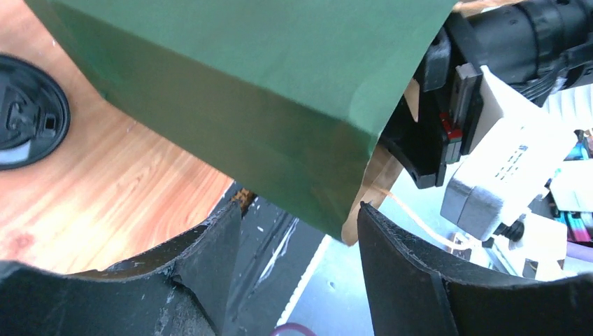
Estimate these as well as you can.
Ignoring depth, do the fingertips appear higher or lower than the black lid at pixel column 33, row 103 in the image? Lower.
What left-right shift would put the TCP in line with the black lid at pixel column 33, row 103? 22.0 centimetres left.
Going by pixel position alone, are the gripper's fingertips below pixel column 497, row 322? No.
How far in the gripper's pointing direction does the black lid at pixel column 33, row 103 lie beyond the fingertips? 11.7 centimetres.
